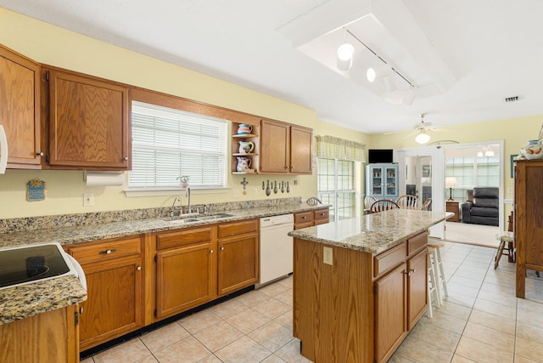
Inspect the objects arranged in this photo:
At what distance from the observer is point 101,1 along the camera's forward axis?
1.87 m

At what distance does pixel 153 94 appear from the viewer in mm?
2658

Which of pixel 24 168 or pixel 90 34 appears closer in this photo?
pixel 24 168

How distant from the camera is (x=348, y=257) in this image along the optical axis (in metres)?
1.69

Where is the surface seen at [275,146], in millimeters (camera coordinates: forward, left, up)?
(3701, -54, 491)

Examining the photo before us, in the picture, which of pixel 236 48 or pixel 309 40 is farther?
pixel 236 48

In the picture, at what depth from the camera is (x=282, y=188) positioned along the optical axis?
4168 mm

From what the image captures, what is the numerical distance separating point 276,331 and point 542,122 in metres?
5.75

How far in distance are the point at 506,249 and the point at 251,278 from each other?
4.45m

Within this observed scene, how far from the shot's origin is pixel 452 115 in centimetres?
482

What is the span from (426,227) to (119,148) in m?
2.74

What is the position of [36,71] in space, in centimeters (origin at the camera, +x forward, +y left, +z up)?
(189, 170, 79)

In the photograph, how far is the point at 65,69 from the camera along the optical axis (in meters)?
2.08

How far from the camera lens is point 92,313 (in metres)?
1.92

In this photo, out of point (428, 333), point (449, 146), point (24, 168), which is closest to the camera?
point (24, 168)

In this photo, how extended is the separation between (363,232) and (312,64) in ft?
6.06

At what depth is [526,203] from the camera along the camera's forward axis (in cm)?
295

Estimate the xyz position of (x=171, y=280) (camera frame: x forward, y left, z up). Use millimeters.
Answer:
(2340, 889, -886)

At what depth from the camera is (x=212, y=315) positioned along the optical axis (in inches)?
101

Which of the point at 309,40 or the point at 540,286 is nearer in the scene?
the point at 309,40

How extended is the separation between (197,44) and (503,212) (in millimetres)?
6040

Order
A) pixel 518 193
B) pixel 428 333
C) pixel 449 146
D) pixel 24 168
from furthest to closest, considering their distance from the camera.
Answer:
pixel 449 146
pixel 518 193
pixel 428 333
pixel 24 168

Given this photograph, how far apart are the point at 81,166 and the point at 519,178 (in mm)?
4462
